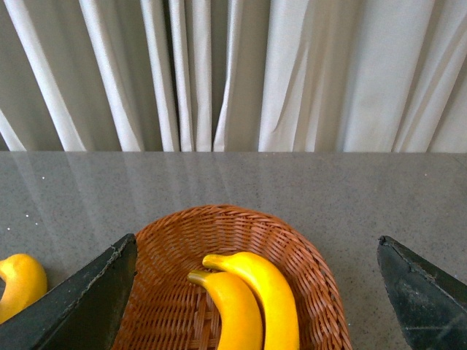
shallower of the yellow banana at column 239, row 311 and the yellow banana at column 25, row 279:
the yellow banana at column 239, row 311
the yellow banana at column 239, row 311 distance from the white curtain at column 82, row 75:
55.9 centimeters
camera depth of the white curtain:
58.9 centimeters
